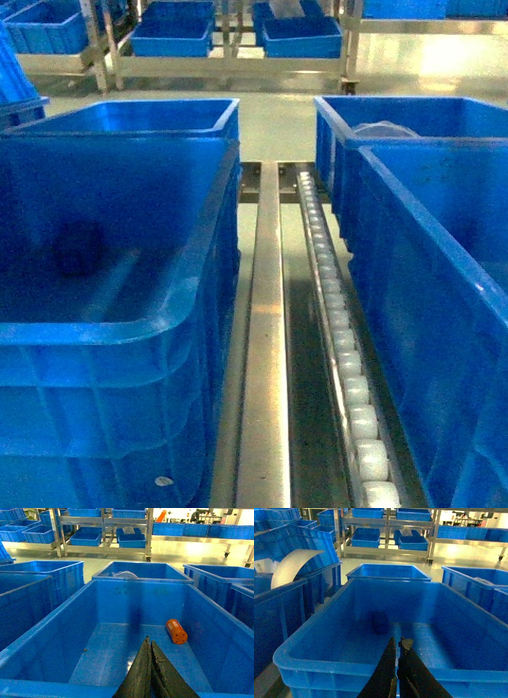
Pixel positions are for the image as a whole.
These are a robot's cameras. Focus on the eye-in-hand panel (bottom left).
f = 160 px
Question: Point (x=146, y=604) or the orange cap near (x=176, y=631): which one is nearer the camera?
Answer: The orange cap near (x=176, y=631)

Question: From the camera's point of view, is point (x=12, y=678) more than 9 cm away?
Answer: Yes

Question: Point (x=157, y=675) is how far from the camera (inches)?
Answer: 2.9 in

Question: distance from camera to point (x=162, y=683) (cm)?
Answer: 6.6 cm

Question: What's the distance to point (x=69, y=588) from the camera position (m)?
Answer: 0.783 m

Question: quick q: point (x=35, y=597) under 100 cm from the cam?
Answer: Yes

